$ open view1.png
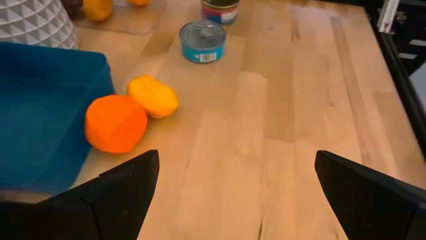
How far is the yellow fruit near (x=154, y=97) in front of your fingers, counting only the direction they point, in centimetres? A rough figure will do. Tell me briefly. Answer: Around 20 cm to go.
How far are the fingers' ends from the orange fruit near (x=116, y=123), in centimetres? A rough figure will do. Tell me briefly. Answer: About 20 cm.
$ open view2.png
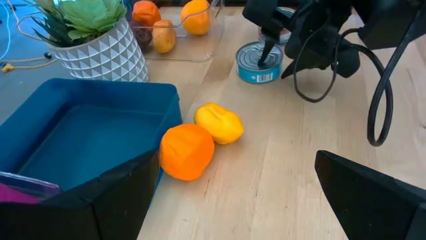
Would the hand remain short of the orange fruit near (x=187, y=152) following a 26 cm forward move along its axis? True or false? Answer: false
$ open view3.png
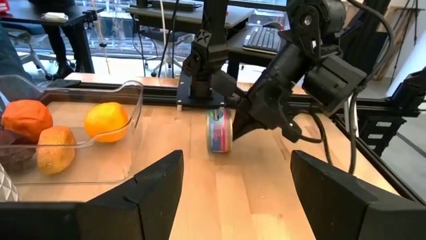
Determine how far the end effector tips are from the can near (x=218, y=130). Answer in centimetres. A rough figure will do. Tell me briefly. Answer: I estimate 29 cm.
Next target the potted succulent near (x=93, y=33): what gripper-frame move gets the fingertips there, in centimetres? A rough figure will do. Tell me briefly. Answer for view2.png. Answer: 21 cm to the left, 7 cm up and 28 cm forward.
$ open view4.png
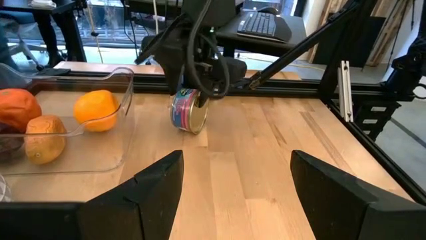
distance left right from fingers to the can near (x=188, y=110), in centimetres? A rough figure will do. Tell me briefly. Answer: Estimate: 6 cm to the left.
